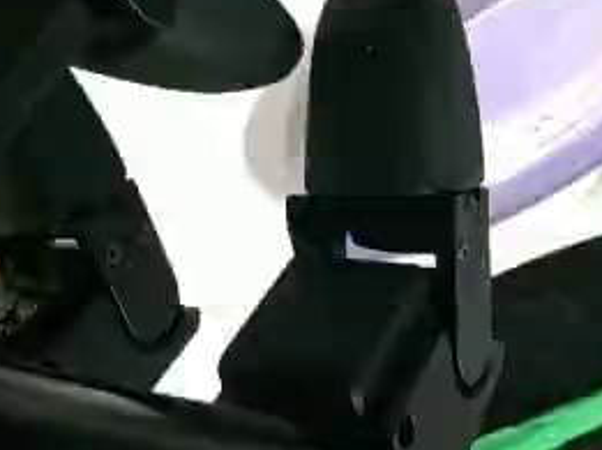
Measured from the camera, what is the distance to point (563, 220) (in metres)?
0.559

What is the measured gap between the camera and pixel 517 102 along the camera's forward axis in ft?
1.161

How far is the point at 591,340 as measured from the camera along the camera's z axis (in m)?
0.937

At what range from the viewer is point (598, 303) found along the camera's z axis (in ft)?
3.116

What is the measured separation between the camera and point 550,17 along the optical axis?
0.998 feet
